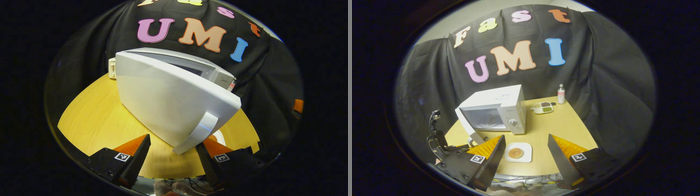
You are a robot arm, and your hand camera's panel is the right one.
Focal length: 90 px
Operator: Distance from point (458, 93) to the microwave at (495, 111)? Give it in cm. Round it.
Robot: 64
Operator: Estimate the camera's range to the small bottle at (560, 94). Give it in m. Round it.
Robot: 0.67
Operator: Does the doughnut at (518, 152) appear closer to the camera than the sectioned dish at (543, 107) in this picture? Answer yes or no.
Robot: Yes
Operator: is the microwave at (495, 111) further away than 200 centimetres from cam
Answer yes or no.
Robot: No
